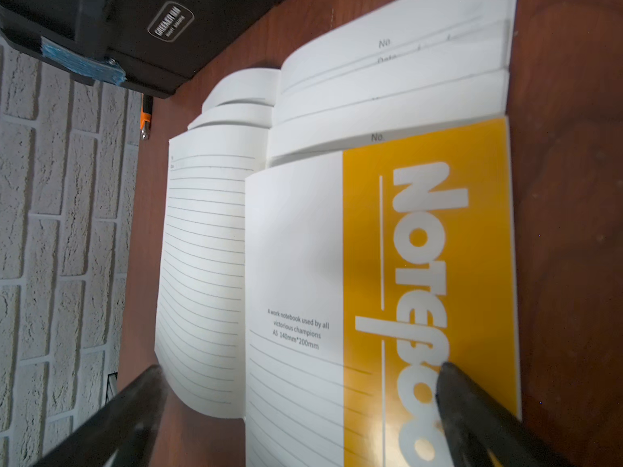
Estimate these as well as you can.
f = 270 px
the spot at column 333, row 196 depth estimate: 13.9 centimetres
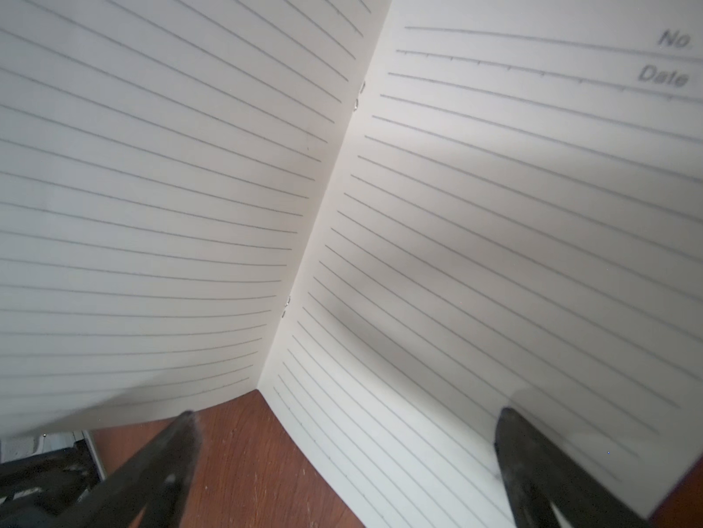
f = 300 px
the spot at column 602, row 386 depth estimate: 8.2 centimetres
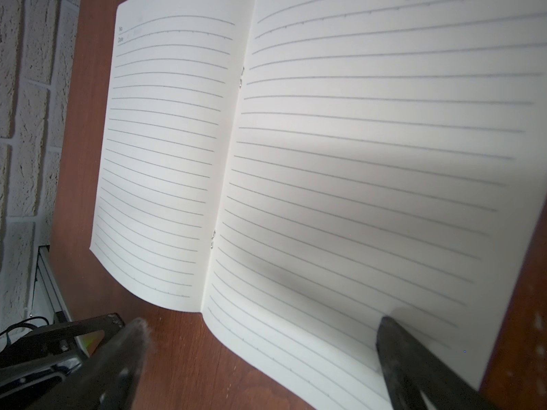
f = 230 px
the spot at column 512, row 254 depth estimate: 7.9 centimetres
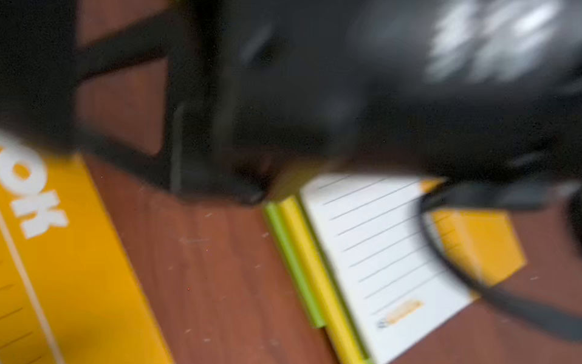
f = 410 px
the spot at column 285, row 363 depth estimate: 19.1 centimetres
